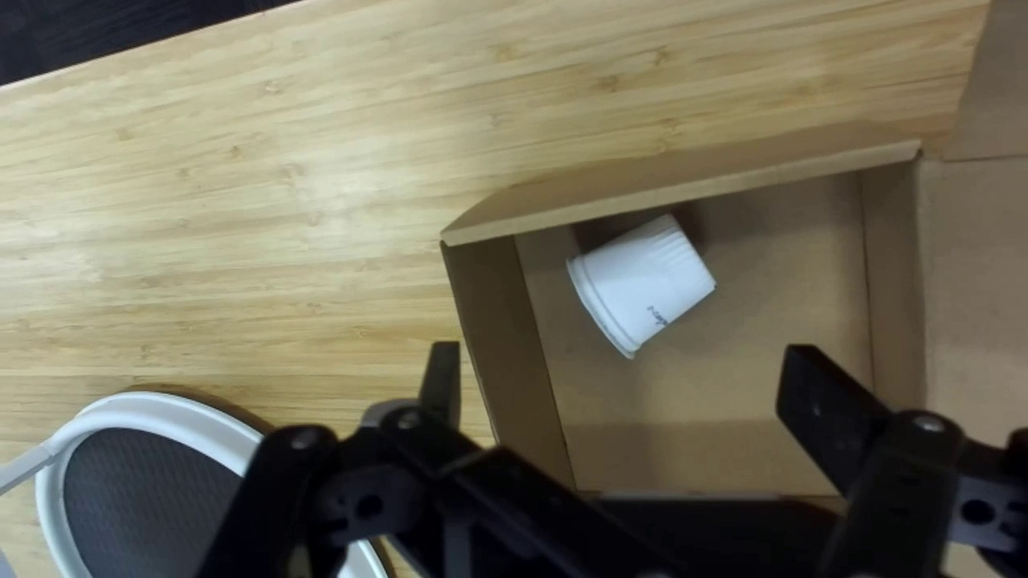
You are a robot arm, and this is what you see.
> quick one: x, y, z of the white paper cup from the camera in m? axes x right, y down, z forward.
(0.049, -0.005, 0.227)
